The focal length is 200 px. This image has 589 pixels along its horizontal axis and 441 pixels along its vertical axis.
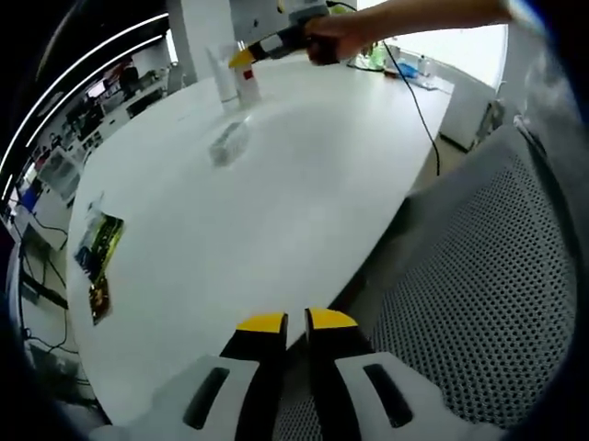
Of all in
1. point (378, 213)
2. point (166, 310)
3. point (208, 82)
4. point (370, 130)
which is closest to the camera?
point (166, 310)

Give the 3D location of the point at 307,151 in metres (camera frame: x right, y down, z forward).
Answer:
(0.015, -0.102, 0.274)

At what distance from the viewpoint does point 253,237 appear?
7.61 inches

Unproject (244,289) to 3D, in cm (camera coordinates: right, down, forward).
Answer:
(-4.8, 6.2, 16.2)

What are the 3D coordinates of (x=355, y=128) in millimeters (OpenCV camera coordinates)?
(105, -167, 315)

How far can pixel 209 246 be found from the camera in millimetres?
188

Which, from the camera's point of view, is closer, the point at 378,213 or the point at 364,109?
the point at 378,213

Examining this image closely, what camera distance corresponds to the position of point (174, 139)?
349 mm

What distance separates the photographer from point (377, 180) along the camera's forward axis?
0.233 metres

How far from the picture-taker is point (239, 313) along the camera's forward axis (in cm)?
14.9

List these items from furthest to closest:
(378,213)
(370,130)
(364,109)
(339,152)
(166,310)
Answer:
(364,109) > (370,130) > (339,152) > (378,213) > (166,310)

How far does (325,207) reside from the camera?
0.211m

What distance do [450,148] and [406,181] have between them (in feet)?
7.093

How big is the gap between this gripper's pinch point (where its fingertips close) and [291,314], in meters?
0.036

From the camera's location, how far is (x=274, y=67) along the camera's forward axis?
751 mm

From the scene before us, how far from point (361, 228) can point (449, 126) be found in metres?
2.374

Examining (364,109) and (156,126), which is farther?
(156,126)

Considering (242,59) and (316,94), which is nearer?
(242,59)

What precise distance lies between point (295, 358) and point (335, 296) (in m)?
0.063

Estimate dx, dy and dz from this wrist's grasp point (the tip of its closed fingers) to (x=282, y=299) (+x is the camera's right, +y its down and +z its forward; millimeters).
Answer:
(-10, 16, 32)

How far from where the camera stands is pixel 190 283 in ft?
0.541

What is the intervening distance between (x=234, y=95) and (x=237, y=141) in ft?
0.540

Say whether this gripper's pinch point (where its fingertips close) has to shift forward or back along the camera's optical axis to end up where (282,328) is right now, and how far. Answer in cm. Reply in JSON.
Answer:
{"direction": "back", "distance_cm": 3.9}

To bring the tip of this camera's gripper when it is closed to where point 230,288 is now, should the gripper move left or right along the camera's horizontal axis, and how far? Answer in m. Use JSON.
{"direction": "left", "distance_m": 0.059}

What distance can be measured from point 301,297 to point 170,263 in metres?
0.145

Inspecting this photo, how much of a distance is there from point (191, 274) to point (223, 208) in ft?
0.280

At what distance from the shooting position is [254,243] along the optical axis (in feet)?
0.620
